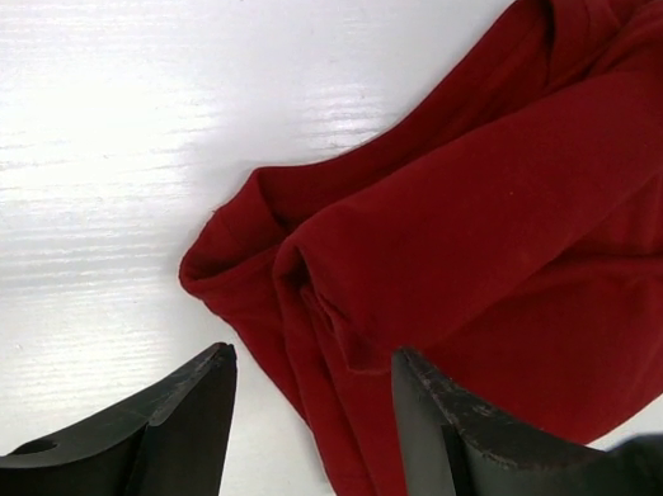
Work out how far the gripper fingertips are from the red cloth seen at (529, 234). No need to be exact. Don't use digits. Ten centimetres
